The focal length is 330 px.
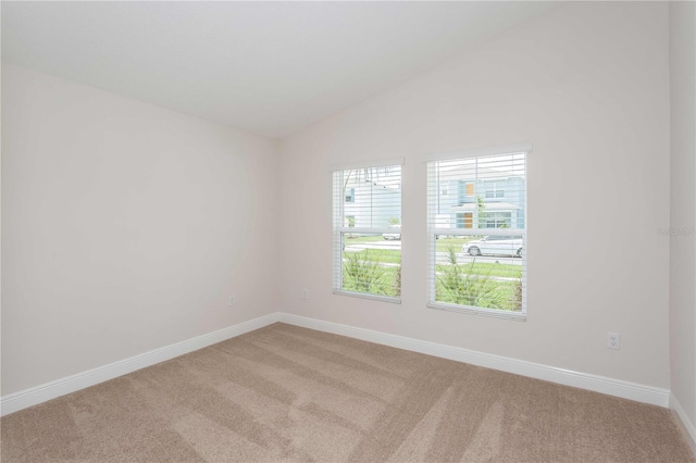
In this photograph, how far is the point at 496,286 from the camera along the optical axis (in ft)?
10.0

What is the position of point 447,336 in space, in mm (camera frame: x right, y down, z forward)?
(964, 1017, 3227)

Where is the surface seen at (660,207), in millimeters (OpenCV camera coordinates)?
(2218, -174, 2361)

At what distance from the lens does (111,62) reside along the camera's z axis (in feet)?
7.86

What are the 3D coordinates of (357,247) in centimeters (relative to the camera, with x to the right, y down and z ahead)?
(11, 19, 395)

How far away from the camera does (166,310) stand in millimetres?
3242

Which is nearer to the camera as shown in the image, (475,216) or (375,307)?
(475,216)

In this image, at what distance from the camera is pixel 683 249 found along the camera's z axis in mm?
2102

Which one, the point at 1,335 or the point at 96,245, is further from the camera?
the point at 96,245

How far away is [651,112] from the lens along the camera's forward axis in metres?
2.38

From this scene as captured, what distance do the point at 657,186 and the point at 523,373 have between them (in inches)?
68.8

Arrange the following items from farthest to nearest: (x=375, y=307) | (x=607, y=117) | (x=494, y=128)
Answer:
1. (x=375, y=307)
2. (x=494, y=128)
3. (x=607, y=117)

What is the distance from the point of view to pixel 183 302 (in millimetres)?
3383

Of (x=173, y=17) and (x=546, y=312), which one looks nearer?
(x=173, y=17)

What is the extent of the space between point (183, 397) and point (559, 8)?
4.23 meters

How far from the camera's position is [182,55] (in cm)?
245

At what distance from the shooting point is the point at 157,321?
3160mm

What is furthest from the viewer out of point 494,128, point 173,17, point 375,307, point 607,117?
point 375,307

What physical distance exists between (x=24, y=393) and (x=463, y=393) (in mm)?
3178

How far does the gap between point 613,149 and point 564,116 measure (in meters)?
0.43

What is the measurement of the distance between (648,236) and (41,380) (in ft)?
14.9

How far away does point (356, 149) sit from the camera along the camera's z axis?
3.78 m

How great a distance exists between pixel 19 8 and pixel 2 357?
2.20 m
